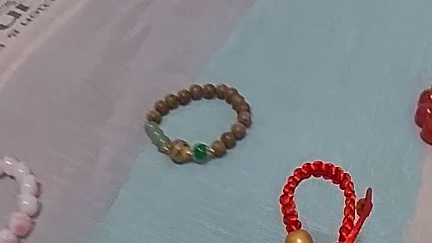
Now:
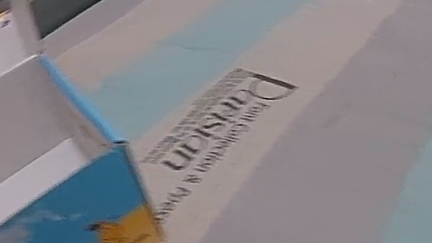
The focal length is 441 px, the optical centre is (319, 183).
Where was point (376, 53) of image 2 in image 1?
out of view
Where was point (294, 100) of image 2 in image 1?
out of view
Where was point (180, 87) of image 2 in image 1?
out of view
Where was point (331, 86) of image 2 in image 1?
out of view
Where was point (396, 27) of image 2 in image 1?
out of view
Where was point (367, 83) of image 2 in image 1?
out of view
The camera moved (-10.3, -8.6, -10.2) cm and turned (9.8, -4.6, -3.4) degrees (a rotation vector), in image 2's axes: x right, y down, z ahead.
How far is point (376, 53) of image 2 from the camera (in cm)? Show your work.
In image 1: out of view, so can't triangulate
Estimated depth ≈ 62.7 cm
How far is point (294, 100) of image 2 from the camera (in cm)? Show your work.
In image 1: out of view, so can't triangulate
Estimated depth ≈ 53.9 cm
